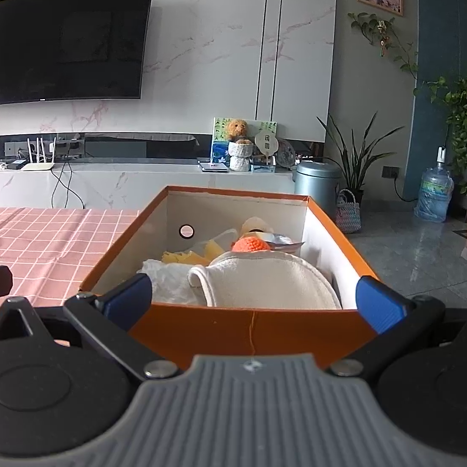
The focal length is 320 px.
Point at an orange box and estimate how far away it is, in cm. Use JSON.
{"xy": [178, 332], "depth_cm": 17.5}
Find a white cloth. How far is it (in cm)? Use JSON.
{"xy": [263, 278], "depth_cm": 28.3}
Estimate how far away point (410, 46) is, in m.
1.99
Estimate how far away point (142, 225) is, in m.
0.32
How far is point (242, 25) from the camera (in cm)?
170.3
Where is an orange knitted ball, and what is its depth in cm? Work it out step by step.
Location: (249, 244)
Endpoints: (233, 244), (267, 244)
Size in pixels = 267 - 233 = 34 px
Physical size ≈ 3.6 cm
Distance from the camera = focal length × physical size / size in pixels = 320 × 3.6 / 34 = 33.9 cm
